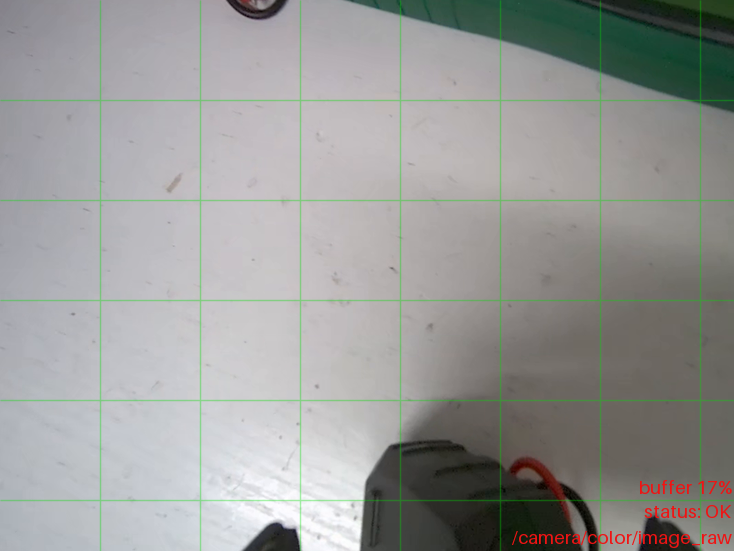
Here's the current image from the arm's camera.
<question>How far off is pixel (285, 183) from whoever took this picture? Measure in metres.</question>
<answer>0.17m</answer>
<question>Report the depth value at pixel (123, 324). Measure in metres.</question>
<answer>0.19m</answer>
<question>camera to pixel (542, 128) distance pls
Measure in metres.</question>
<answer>0.15m</answer>
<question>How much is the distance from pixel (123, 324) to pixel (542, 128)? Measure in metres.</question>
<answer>0.16m</answer>
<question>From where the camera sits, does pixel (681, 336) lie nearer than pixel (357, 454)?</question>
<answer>Yes</answer>
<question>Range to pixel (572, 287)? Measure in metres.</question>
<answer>0.14m</answer>
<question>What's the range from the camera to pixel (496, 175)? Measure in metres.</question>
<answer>0.15m</answer>
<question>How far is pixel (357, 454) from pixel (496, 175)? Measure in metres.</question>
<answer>0.10m</answer>
